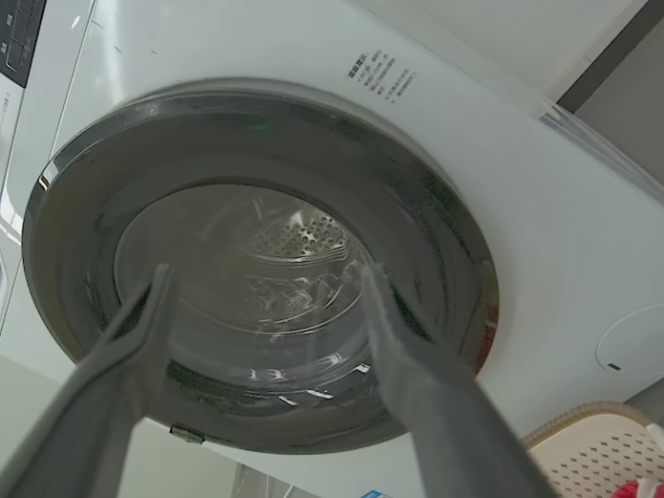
In this image, the depth of the point at x=96, y=58 is roughly 14.9 inches.
Of the point at x=18, y=228 and the point at x=219, y=22, the camera is farther from the point at x=18, y=228.
In camera coordinates, the point at x=642, y=398 has a depth of 24.3 inches.
The picture puts the point at x=274, y=75 at a depth of 15.2 inches.
Of the pair the point at x=208, y=497 and the point at x=206, y=18, the one farther out is the point at x=208, y=497.
